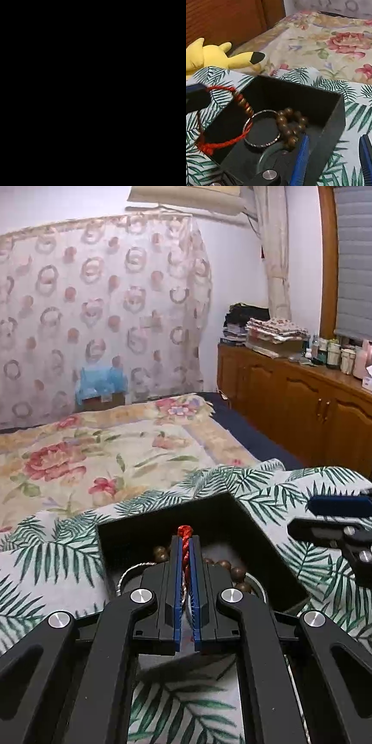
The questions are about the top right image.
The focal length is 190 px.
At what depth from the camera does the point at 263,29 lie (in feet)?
4.52

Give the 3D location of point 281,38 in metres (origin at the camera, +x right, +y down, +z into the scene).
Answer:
(0.003, -0.329, 1.109)

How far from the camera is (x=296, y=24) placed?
1.26 meters

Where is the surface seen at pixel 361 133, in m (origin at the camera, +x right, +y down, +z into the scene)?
(0.099, 0.050, 0.204)

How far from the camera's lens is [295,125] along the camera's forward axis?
0.687ft

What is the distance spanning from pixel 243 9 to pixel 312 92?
1.17m

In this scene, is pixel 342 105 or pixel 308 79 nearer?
pixel 342 105

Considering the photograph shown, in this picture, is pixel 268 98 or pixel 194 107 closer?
pixel 194 107

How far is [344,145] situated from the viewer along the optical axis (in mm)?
201

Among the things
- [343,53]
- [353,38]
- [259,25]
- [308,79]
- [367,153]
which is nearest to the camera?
[367,153]

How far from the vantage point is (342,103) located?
18.5cm

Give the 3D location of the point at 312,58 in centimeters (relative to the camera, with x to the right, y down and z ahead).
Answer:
(16.3, -17.1, 90.7)

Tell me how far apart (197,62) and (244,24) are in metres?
0.64

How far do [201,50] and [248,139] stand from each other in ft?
1.96

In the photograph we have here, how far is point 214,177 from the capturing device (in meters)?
0.22

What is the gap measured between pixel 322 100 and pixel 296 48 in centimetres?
87.7

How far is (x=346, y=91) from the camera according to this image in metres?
0.64

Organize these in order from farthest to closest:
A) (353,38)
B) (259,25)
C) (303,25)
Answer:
(259,25) → (303,25) → (353,38)

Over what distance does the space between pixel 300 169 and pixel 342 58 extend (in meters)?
0.83

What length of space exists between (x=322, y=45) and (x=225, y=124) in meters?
0.89

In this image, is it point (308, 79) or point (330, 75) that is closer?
point (308, 79)

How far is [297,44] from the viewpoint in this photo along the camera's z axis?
41.93 inches

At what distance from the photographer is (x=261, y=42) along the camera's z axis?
1095 millimetres
